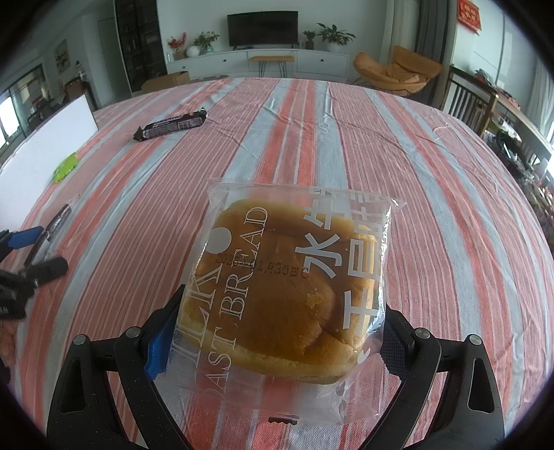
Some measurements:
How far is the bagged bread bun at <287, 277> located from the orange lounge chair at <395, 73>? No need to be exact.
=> 220cm
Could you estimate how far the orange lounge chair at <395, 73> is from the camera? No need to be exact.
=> 132cm
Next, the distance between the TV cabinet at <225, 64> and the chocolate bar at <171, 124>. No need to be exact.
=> 262cm
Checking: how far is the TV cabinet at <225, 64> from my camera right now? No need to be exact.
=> 199cm
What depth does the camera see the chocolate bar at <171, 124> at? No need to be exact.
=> 24cm
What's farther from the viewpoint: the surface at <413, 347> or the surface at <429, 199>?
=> The surface at <429, 199>
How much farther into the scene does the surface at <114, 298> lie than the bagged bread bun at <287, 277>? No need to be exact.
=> 3cm
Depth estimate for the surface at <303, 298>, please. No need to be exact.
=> 8cm
